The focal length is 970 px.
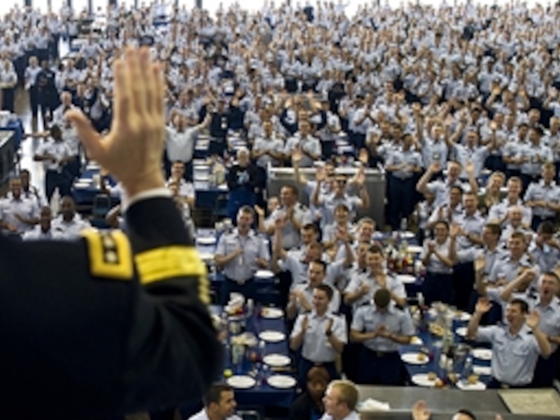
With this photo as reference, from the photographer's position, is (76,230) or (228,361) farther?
(76,230)

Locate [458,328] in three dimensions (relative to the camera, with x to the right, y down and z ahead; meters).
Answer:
(1.49, 0.99, 8.01)

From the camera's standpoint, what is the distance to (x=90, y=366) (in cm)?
110

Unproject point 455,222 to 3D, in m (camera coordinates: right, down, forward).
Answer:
(1.81, 0.13, 9.90)

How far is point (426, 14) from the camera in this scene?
26.9m

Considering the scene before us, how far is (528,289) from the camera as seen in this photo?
8.31 metres

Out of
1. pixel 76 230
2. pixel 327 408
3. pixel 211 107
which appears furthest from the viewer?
pixel 211 107

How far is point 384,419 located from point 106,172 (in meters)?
4.96

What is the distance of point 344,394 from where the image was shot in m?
5.73

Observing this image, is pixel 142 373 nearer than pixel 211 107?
Yes

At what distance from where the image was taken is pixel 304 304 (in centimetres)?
755

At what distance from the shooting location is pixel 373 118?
15043mm

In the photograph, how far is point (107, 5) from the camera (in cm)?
3020

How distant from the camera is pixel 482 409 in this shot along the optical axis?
612 centimetres

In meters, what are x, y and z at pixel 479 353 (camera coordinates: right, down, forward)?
(1.58, 1.13, 7.61)

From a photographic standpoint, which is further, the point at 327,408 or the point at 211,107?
the point at 211,107

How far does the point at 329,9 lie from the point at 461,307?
1895cm

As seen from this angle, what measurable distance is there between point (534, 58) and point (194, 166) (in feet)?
33.4

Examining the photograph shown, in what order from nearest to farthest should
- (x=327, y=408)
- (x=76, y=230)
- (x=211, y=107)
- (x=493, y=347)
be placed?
1. (x=327, y=408)
2. (x=493, y=347)
3. (x=76, y=230)
4. (x=211, y=107)

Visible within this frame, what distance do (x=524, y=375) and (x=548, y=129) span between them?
9298mm

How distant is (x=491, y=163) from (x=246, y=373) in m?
7.48

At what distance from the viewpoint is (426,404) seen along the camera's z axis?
617cm

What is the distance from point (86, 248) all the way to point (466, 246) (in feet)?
28.8
